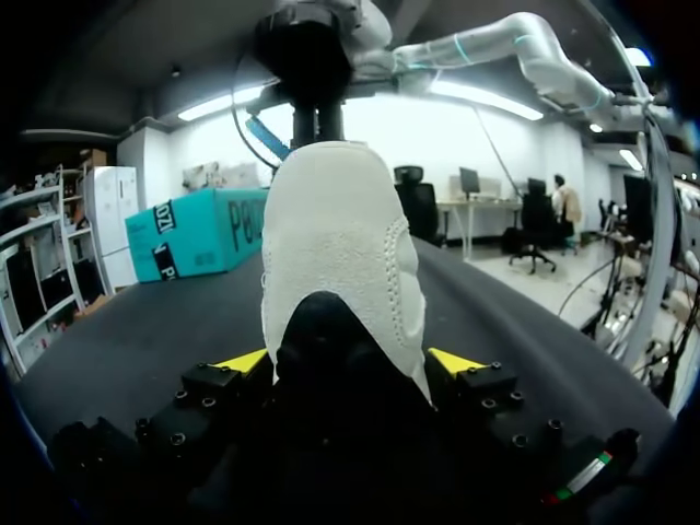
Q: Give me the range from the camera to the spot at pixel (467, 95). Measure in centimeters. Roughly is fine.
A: 243 centimeters
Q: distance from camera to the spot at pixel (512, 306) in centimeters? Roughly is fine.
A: 18 centimeters
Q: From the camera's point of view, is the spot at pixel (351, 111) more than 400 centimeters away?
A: Nope
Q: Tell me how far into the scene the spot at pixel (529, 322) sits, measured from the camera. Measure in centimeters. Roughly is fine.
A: 15 centimeters
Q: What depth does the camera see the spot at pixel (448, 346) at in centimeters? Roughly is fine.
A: 15 centimeters
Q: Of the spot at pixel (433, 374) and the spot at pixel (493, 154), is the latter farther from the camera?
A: Yep
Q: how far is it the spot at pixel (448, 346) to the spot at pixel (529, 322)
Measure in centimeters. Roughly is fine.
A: 8 centimeters
